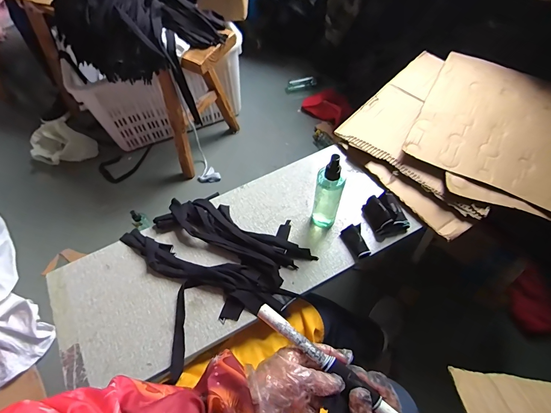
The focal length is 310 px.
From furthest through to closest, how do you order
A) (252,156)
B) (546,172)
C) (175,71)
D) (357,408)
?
(252,156) > (175,71) > (546,172) > (357,408)

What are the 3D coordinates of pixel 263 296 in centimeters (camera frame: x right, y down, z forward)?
(-2.2, 16.8, 57.3)

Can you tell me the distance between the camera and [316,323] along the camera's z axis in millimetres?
604

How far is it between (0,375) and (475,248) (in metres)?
1.57

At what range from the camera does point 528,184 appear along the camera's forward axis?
64.2 cm

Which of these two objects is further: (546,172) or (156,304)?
(546,172)

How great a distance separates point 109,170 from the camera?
4.659 feet

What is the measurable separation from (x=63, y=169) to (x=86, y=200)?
18.8 centimetres

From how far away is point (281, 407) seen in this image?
335mm

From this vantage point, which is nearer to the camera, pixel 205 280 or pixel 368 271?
pixel 205 280

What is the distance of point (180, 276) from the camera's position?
598 mm

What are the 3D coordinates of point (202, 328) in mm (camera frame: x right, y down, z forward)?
(-132, 221, 553)

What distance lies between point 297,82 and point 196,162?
0.68 metres

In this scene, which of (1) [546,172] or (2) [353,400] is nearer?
(2) [353,400]

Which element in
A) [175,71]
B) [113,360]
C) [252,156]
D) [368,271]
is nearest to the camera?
[113,360]

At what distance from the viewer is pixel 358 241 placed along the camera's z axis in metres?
0.61

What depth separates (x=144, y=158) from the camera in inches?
55.99

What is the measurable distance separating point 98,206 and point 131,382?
3.953ft

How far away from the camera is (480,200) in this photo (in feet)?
2.01

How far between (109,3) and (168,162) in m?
0.59

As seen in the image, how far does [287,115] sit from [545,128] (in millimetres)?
1031

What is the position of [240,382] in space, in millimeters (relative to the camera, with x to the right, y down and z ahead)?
(-39, 195, 336)

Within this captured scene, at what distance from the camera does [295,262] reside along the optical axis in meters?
0.61
